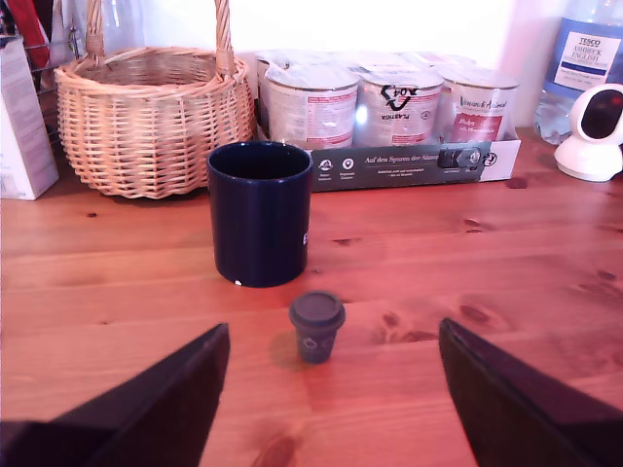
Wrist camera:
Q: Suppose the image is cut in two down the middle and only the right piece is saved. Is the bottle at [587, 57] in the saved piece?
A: yes
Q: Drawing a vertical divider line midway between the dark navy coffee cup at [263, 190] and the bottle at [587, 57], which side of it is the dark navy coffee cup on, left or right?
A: left
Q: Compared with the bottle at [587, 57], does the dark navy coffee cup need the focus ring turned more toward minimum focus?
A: yes
